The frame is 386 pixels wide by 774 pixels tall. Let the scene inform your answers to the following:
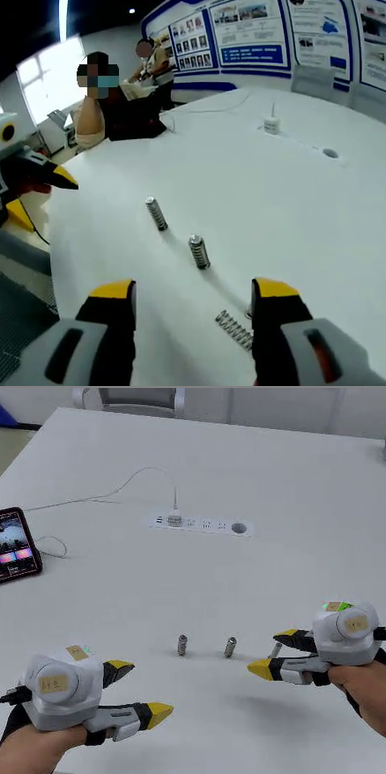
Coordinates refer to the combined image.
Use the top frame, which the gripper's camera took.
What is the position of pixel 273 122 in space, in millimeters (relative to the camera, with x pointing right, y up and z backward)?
(201, 178, -409)

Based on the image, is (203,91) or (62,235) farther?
(203,91)

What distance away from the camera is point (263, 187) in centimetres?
29.5

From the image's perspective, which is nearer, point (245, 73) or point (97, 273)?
point (97, 273)

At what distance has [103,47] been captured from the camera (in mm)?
2902

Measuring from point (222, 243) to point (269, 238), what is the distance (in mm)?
62

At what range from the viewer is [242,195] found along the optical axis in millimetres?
291

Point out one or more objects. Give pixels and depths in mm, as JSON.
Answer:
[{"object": "table", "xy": [200, 170], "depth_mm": 366}, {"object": "loose spring", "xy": [235, 330], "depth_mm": 145}]

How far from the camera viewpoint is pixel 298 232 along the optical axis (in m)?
0.217

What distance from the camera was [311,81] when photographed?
1279 millimetres

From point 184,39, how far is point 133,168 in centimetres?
337.2

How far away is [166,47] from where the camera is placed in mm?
2951

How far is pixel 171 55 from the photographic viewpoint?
9.775 feet

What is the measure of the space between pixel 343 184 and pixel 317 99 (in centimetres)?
71.0

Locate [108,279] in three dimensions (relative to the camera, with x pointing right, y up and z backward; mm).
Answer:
(-115, -117, -215)

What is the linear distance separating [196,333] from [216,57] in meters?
3.100

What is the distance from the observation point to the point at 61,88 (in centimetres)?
279.7

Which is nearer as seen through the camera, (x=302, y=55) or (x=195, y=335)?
(x=195, y=335)
